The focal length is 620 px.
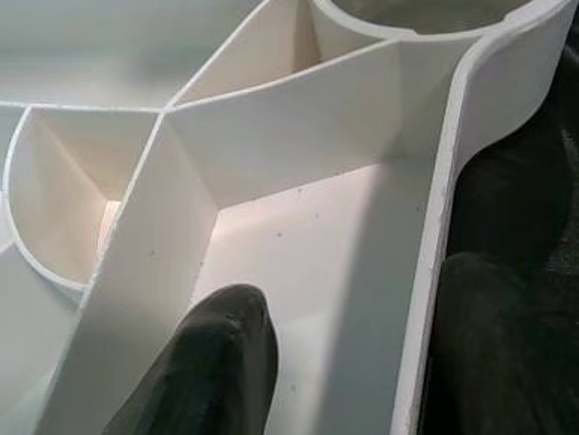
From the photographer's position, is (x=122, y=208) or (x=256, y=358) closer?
(x=256, y=358)

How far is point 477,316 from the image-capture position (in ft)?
0.259

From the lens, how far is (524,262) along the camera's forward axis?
128 millimetres

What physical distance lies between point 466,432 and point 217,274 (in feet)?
0.247

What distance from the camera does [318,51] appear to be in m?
0.150

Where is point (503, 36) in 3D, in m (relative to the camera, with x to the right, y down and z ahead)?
(0.039, -0.033, 0.110)

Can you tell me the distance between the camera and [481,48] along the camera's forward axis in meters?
0.110

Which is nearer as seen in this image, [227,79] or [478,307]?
[478,307]

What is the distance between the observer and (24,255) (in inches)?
5.05

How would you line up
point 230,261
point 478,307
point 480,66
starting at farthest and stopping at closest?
point 230,261 → point 480,66 → point 478,307

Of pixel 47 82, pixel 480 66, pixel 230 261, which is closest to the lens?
pixel 480 66

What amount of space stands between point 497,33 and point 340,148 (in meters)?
0.043

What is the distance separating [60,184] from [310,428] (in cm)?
8.1

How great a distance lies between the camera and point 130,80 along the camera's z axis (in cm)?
18.2

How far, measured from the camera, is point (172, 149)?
0.448 feet

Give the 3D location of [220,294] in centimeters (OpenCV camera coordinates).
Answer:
(-1.1, 1.2, 9.5)

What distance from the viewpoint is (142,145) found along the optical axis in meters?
0.139

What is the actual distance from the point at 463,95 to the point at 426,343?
0.049 metres

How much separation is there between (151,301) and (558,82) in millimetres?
111

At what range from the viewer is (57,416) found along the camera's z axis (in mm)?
103

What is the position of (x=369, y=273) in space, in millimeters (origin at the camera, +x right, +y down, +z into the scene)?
(18, 12, 132)

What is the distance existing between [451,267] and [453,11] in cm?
8.9

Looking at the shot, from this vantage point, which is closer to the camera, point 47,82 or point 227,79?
point 227,79
